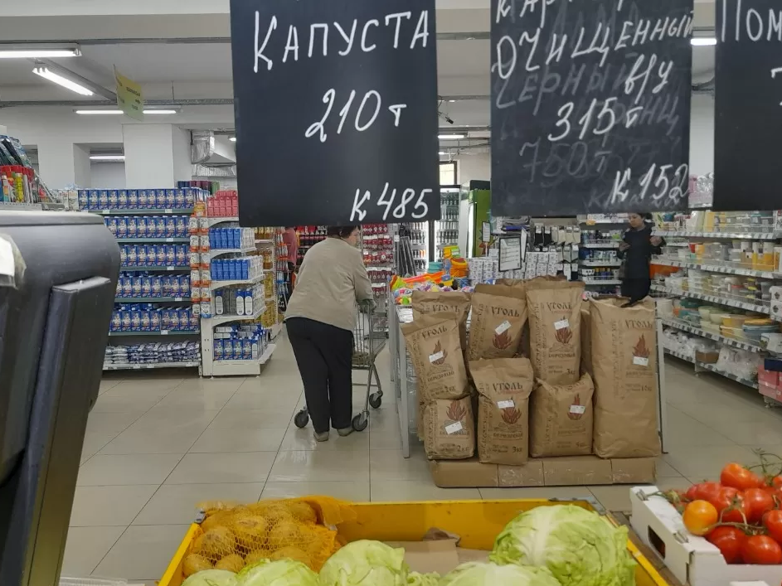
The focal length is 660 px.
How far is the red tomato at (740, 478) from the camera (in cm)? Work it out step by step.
Endpoints: (720, 472), (761, 483)
Actual span ≈ 12.8 cm
Apparent span = √((761 - 720)² + (483 - 472)²) = 42 px
Distance from the camera = focal length · actual span / apparent span = 660 · 12.8 / 42 = 201.1 cm
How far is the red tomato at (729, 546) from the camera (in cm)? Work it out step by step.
Endpoints: (705, 537), (747, 537)
Actual span ≈ 11.1 cm
Apparent span = 747 - 705 = 42 px
Distance from the camera = focal length · actual span / apparent span = 660 · 11.1 / 42 = 174.4 cm
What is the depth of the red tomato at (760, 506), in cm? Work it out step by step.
Endpoints: (748, 488), (756, 522)
Actual span ≈ 9.7 cm
Apparent span = √((756 - 748)² + (522 - 488)²) = 35 px
Distance from the camera = focal length · actual span / apparent span = 660 · 9.7 / 35 = 182.9 cm
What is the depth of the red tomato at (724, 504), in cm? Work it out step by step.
Endpoints: (708, 500), (742, 500)
Actual span ≈ 9.3 cm
Apparent span = 742 - 708 = 34 px
Distance from the camera = focal length · actual span / apparent span = 660 · 9.3 / 34 = 180.5 cm
